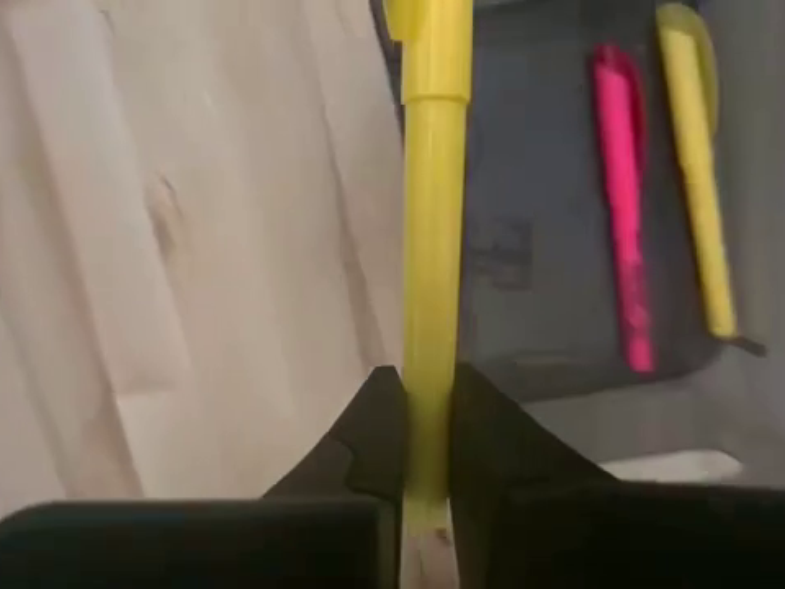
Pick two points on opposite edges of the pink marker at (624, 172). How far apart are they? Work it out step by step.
Physical size ≈ 14.1 cm
Endpoints: (613, 47), (643, 371)
Size in pixels = √((643 - 613)² + (371 - 47)²) = 325 px
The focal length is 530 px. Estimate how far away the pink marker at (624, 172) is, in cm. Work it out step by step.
Distance = focal length · physical size / size in pixels = 530 · 14.1 / 325 = 23.0 cm
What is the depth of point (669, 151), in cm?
22.3
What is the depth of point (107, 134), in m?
0.246
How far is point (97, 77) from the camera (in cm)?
24.1
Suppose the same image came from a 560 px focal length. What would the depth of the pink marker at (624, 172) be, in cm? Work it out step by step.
Distance = focal length · physical size / size in pixels = 560 · 14.1 / 325 = 24.3 cm
